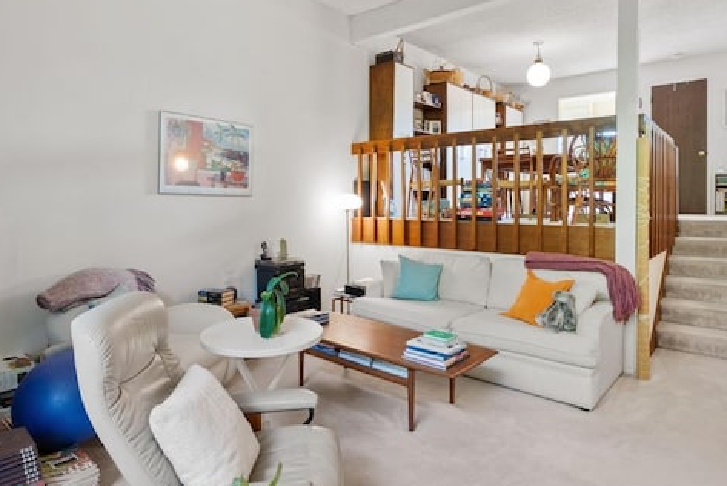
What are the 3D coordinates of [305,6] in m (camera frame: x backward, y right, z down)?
(-4.88, -0.62, -2.51)

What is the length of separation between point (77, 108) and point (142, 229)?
1002mm

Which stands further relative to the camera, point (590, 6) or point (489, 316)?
point (590, 6)

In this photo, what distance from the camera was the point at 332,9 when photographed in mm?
5181

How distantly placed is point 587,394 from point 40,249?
3.68 metres

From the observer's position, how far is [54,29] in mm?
3213

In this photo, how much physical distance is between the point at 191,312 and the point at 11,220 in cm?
128

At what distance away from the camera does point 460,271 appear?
418 centimetres

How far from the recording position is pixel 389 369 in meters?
2.91

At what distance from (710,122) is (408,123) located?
15.5ft

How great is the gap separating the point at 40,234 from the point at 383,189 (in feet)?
10.6

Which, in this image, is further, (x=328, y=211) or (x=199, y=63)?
(x=328, y=211)

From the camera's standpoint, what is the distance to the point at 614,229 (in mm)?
3739

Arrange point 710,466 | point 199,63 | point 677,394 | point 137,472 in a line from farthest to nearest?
point 199,63
point 677,394
point 710,466
point 137,472

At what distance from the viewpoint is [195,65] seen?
13.2 feet

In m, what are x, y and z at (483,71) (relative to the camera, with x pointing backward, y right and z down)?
(-7.66, 1.99, -2.85)

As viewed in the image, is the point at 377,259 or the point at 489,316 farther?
the point at 377,259

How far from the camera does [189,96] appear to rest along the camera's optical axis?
401 cm

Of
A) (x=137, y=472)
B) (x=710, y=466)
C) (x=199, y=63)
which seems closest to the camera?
(x=137, y=472)

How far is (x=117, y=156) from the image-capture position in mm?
3616

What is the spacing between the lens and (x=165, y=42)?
150 inches

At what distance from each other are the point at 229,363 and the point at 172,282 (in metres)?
1.23

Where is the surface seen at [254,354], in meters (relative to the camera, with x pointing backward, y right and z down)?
(-2.43, -0.54, 0.55)
